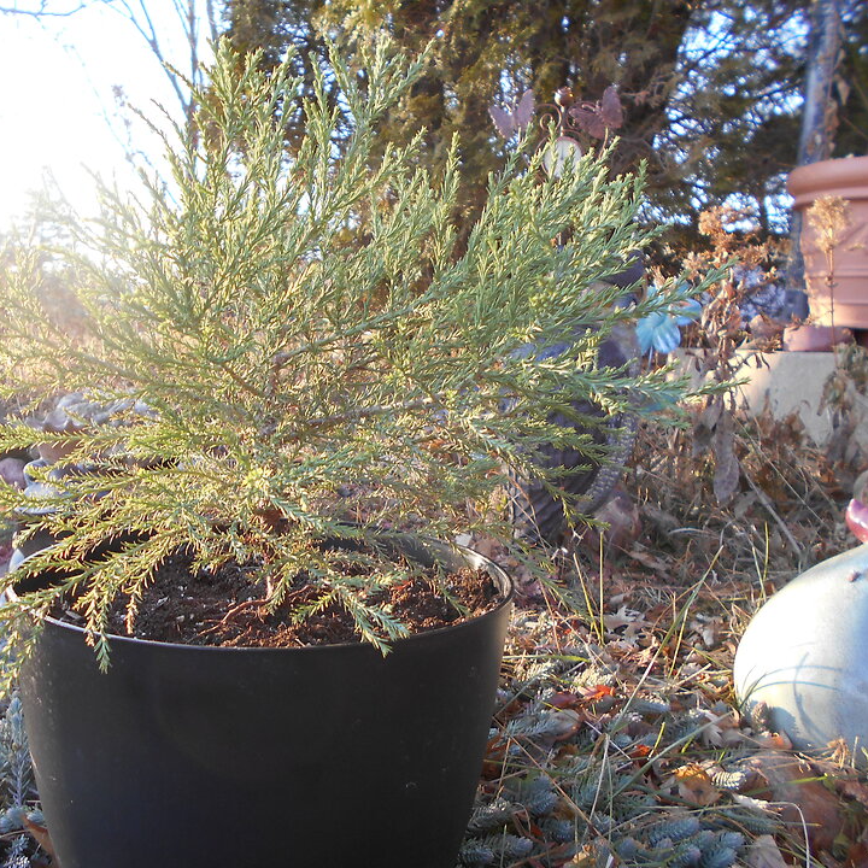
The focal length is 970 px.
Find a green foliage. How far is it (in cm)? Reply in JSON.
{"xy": [289, 346], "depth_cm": 51.9}
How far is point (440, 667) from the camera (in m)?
0.479
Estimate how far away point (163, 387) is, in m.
0.474
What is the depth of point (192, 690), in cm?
45.0
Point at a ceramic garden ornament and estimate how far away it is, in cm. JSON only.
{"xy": [830, 652], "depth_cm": 74.2}
